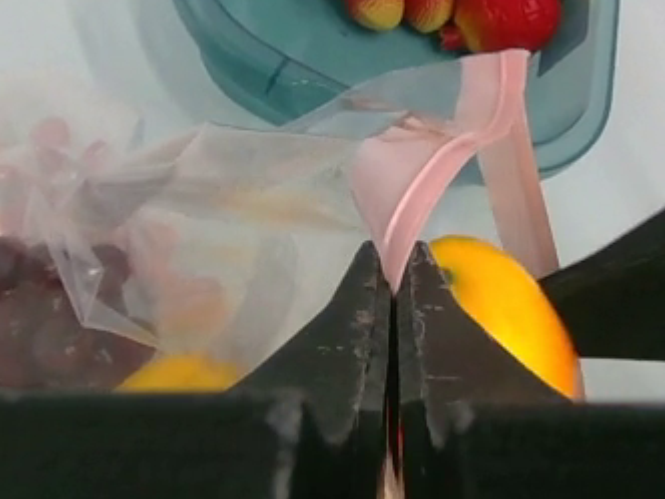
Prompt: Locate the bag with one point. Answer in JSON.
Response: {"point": [97, 203]}

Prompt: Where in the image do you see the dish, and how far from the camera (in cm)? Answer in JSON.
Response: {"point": [227, 23], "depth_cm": 34.4}

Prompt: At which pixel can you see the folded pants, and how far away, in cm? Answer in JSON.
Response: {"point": null, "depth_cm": null}

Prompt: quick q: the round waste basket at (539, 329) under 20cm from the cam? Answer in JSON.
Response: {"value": null}

